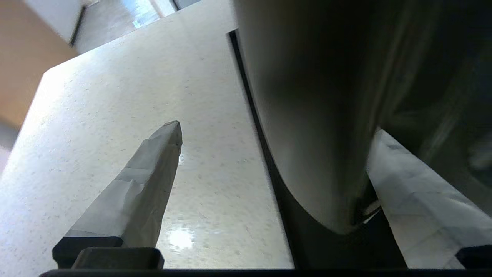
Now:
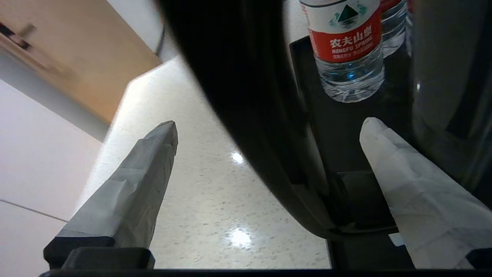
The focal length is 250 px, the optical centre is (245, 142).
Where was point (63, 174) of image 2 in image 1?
out of view
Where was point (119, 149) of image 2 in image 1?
[39, 146]
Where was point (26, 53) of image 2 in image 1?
out of view
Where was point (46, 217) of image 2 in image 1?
out of view
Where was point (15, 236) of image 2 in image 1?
out of view
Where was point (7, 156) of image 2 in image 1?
out of view
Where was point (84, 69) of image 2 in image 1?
out of view
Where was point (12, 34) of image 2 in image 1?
out of view
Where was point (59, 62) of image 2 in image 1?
out of view
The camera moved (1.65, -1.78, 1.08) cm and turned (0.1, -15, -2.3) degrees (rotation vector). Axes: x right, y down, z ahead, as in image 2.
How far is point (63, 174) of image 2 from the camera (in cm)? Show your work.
Same point in image 1: out of view, so can't triangulate
Estimated depth ~ 122.4 cm
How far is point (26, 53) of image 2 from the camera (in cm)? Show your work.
Same point in image 1: out of view, so can't triangulate
Estimated depth ~ 130.2 cm
